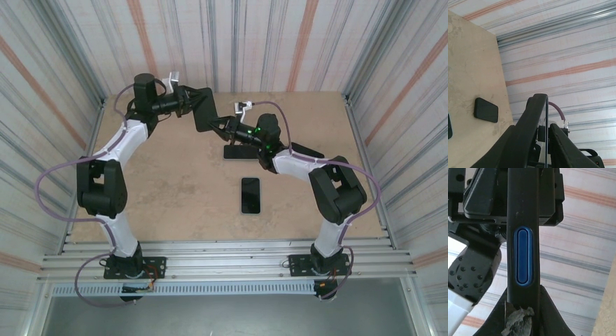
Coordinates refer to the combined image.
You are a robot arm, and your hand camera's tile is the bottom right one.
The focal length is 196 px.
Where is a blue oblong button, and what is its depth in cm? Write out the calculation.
Location: (523, 256)
Edges: (523, 226), (523, 285)
Apparent size = 285 - 226 = 59 px
Physical size ~ 2.2 cm
Distance = focal length * physical size / apparent size = 196 * 2.2 / 59 = 7.3 cm
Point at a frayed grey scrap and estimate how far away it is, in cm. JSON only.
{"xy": [517, 320], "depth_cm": 6.6}
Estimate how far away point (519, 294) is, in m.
0.07
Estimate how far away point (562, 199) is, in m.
0.17
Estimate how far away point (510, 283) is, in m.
0.07
